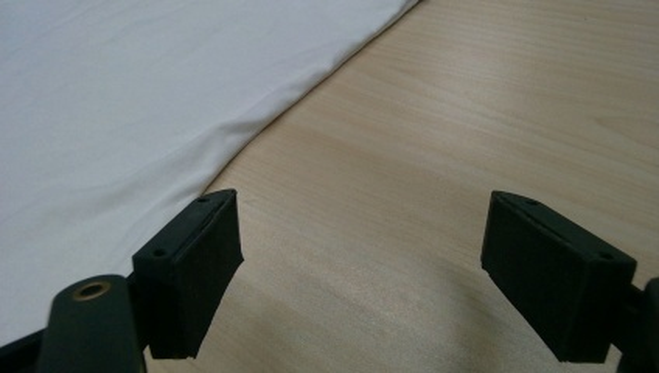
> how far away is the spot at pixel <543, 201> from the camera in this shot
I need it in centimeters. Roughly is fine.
13 cm
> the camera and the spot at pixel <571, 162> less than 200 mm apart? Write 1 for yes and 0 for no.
1
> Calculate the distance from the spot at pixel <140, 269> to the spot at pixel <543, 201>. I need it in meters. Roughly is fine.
0.13 m
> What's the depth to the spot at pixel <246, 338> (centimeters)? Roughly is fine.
11 cm
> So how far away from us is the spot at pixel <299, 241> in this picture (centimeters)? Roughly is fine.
13 cm
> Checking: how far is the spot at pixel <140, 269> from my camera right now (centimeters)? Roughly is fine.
6 cm
